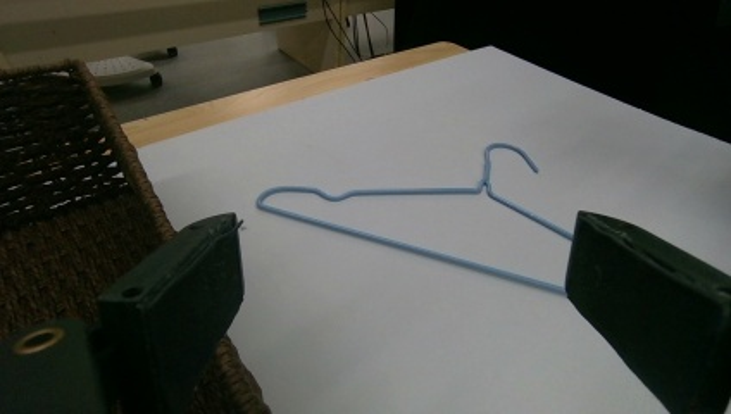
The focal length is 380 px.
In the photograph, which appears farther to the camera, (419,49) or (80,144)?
(419,49)

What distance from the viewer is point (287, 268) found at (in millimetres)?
295

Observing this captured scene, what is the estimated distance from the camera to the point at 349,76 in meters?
0.594

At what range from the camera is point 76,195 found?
0.317m

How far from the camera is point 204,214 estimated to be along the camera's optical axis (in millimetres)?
332

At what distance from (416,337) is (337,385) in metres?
0.063

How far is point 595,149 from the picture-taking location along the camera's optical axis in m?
0.448

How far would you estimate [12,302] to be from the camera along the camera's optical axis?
251 millimetres

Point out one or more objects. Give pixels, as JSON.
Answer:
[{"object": "hanger", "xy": [406, 221]}]

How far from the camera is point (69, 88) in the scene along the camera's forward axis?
0.273m

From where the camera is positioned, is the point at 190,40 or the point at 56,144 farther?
the point at 190,40

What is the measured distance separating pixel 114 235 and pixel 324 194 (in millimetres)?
177

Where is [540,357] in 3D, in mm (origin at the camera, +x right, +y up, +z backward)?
(119, -102, -253)

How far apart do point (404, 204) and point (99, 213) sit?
0.877 feet

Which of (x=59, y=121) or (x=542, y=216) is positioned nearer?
(x=59, y=121)

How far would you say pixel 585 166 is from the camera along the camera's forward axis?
42.2 cm

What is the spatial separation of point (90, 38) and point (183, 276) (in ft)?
4.839

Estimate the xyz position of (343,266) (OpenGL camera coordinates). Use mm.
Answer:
(-17, -47, -299)
